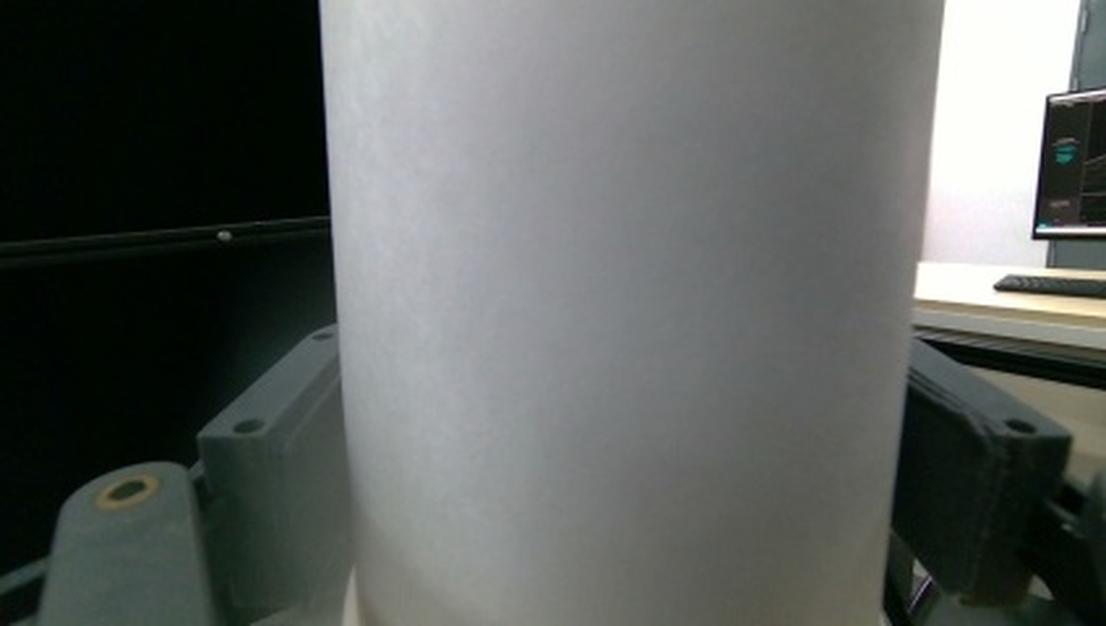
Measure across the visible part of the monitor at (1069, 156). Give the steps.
Physical size ≈ 35.0 cm
Edges: (1069, 92), (1069, 238)
Apparent size = 238 − 92 = 146 px
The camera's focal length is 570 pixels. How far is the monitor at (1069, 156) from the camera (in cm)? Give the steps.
Distance = focal length × physical size ÷ apparent size = 570 × 35.0 ÷ 146 = 136.6 cm
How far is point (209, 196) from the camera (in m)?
1.03
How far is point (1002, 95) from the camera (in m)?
3.34
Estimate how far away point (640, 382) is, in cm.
5.2
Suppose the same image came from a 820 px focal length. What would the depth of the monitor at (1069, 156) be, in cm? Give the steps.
Distance = focal length × physical size ÷ apparent size = 820 × 35.0 ÷ 146 = 196.6 cm
